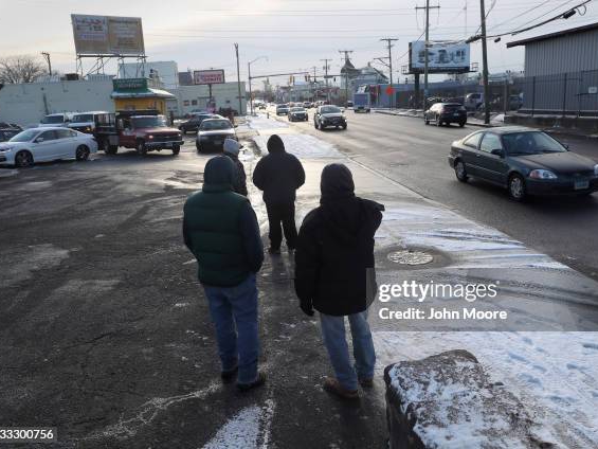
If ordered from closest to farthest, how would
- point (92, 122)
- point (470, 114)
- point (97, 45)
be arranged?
point (92, 122) < point (470, 114) < point (97, 45)

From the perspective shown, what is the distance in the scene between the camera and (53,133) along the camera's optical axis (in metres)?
23.8

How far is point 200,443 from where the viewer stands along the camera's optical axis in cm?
370

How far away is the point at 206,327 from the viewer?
5650mm

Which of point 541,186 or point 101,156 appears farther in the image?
point 101,156

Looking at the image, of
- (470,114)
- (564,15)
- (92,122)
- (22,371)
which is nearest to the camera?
(22,371)

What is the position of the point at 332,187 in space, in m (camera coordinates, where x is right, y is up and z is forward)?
(0.24, 0.26, 3.76)

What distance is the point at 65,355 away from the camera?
5164 mm

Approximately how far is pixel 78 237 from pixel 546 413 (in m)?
8.64

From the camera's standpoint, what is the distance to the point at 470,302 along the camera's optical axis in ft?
19.6

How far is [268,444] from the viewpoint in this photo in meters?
3.65

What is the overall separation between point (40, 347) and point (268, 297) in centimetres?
248

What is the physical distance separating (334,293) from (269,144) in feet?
13.8

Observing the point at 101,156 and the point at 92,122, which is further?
the point at 92,122

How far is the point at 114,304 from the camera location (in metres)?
6.47

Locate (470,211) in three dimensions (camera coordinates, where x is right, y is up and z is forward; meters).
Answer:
(3.46, 0.27, 10.70)

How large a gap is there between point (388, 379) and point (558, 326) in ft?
9.30

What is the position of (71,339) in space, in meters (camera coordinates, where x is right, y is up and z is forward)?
(-2.33, -1.18, 5.52)

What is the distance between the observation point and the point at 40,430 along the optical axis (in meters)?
3.94

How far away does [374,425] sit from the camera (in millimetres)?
3802

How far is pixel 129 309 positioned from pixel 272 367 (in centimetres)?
236

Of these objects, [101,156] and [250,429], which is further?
[101,156]

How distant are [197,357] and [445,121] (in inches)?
1305
